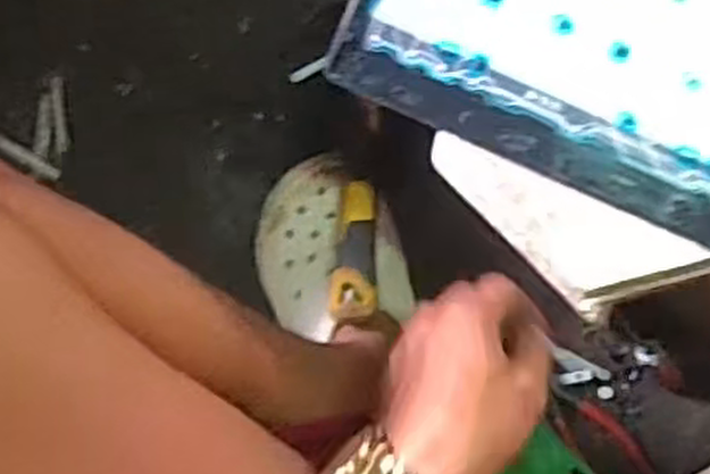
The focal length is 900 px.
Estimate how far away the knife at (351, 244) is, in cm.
63.4
